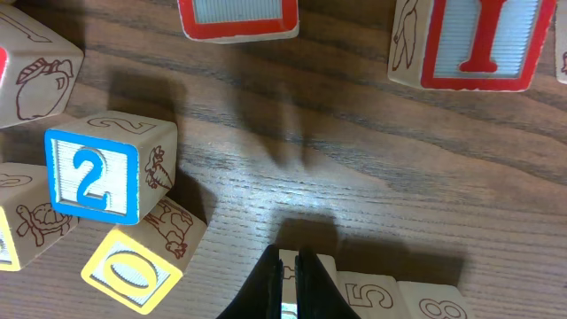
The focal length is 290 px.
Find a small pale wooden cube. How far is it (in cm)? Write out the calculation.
Position in the image: (34, 226)
Edge pixels: (39, 166), (39, 254)
Span in pixels = 254 - 166 = 88 px
Physical span ~ 3.6 cm
Depth = focal length * physical span / span in pixels = 290 * 3.6 / 88 = 11.9 cm
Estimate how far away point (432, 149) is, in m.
0.11
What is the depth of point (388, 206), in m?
0.12
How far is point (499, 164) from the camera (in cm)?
11.5
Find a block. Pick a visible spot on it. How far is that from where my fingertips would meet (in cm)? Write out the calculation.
Where the fingertips would meet: at (282, 261), depth ~ 9.5 cm
Block: at (111, 151), depth ~ 8.8 cm
Ahead = object depth - fingertip depth = 8.8 - 9.5 = -0.7 cm
Right of the fingertips ~ -5.3 cm
Down from the fingertips ~ -3.6 cm
Distance = sqrt(ahead**2 + right**2 + down**2) = sqrt((-0.7)**2 + (-5.3)**2 + (-3.6)**2) = 6.4 cm
